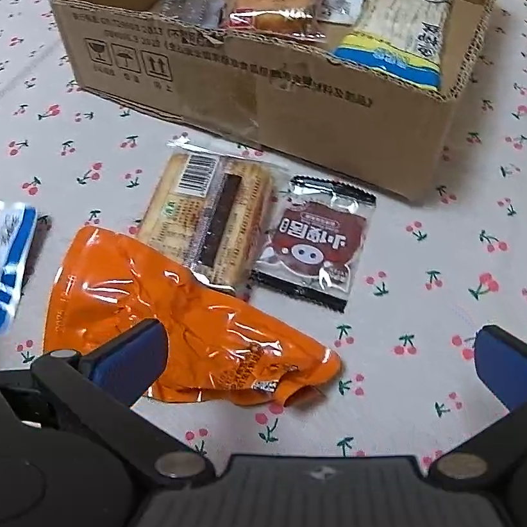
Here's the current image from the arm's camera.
In terms of distance to the camera, which is greater: the orange packet at pixel <230, 351> or the small dark red packet at pixel <319, 223>?
A) the small dark red packet B) the orange packet
A) the small dark red packet
Distance of the small dark red packet at pixel <319, 223> relative to the orange packet at pixel <230, 351>?
A) 87mm B) 170mm
A) 87mm
I'm curious how wide the small dark red packet at pixel <319, 223> is.
A) 47mm B) 10mm C) 22mm
A) 47mm
